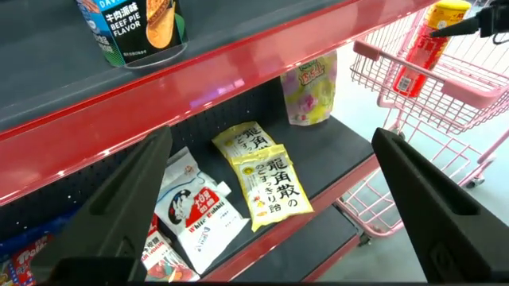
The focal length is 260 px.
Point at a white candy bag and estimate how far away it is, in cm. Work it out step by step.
Location: (205, 222)
Opposite edges: (168, 227), (224, 188)
Span in the image = sqrt((224 - 168)**2 + (227 - 188)**2) = 68 px
Physical span ~ 13.9 cm
Depth = focal length * physical span / span in the image = 260 * 13.9 / 68 = 53.1 cm
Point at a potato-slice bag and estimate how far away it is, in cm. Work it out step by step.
Location: (274, 195)
Opposite edges: (243, 194), (297, 176)
Span in the image = sqrt((297 - 243)**2 + (194 - 176)**2) = 57 px
Physical span ~ 12.8 cm
Depth = focal length * physical span / span in the image = 260 * 12.8 / 57 = 58.4 cm
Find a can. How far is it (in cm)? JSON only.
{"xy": [137, 26], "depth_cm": 17.5}
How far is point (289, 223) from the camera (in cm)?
56.1
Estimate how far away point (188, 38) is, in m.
0.210
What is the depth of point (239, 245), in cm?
52.6
